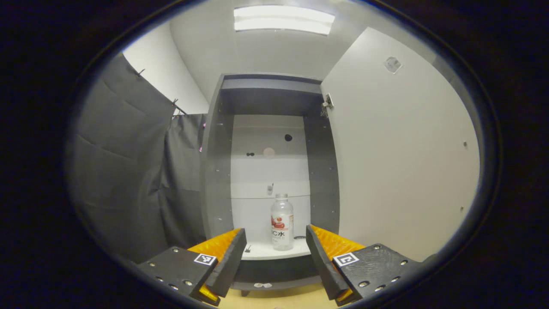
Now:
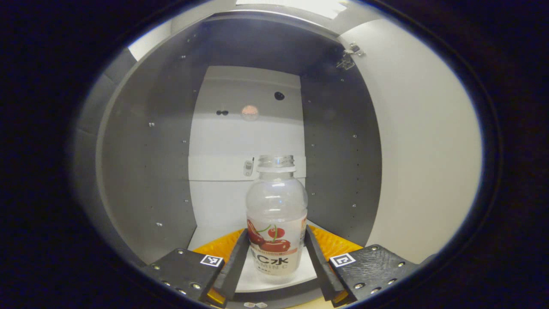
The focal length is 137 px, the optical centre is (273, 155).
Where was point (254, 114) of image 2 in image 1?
[272, 154]
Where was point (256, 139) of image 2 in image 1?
[274, 171]
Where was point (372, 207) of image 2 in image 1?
[340, 212]
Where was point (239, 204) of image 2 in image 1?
[263, 213]
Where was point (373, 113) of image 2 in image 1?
[337, 154]
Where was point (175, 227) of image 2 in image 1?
[224, 224]
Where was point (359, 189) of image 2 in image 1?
[334, 201]
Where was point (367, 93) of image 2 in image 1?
[335, 140]
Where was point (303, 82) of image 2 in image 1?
[305, 122]
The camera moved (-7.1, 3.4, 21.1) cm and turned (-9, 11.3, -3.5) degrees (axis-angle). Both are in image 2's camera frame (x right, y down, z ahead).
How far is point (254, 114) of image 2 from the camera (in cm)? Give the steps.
Match in image 1: (272, 154)
Lens distortion: too large to triangulate
Estimated depth ≈ 41.4 cm
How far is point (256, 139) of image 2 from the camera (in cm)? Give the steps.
Match in image 1: (274, 171)
Lens distortion: small
Without the rotation = (274, 171) rotated by (9, -11.3, 3.5) degrees = (246, 149)
Disparity in x = 246 − 256 = -10 px
Pixels from centre = 246 − 273 = -27 px
Depth = (focal length × move right − pixels from centre × move ahead) / disparity = (137 × (-7.1) − (-27) × 21.1) / (-10) = (-972.7 − (-569.7)) / (-10) = -403 / (-10) = 40.3 cm
